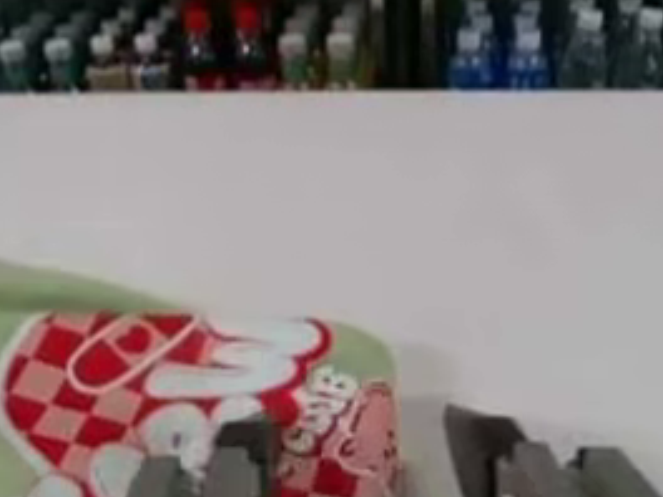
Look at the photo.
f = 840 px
What's the spatial distance between the point at <573, 64> and the logo @ <167, 402>?
Answer:
104.1 centimetres
Can you tell how far the point at <325, 493> is from the camera?
Answer:
23.3 centimetres
Does the point at <468, 337> fall at a range of less than 20 centimetres from the camera? Return a boolean.
Answer:
false
what depth is the logo @ <167, 402> at
Answer:
23.4 centimetres
So is the point at <646, 202> further from the camera than 16 centimetres, would you say? Return a boolean.
Answer:
true
how far is the point at <340, 156> from the point at <581, 169> in real life
Answer:
11.3 centimetres
Is the point at <573, 64> nearer than 50 centimetres to the camera or not? Return a boolean.
Answer:
false
